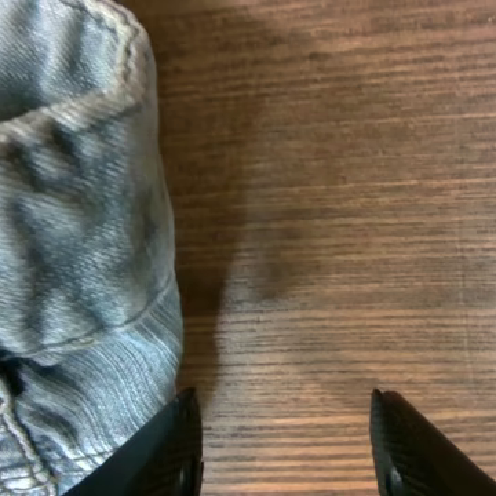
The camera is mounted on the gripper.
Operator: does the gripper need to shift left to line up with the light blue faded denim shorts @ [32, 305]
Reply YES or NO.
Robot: YES.
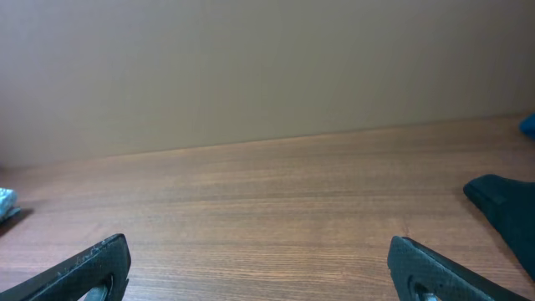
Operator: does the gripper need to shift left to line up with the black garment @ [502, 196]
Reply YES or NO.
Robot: NO.
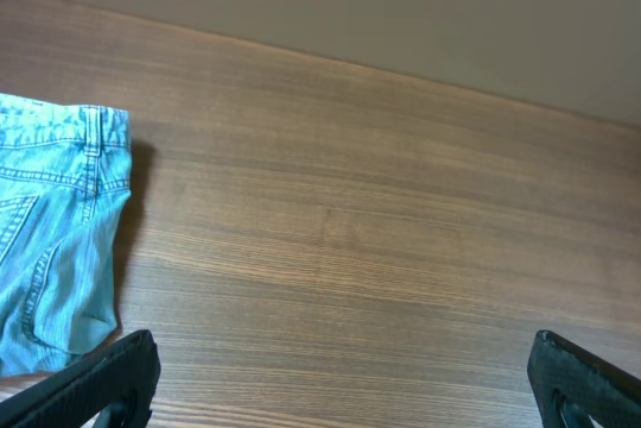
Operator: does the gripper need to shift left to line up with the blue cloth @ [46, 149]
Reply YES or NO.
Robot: YES.
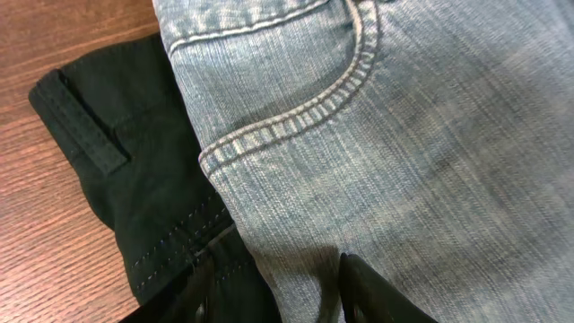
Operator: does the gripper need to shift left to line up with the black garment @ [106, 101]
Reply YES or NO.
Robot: YES.
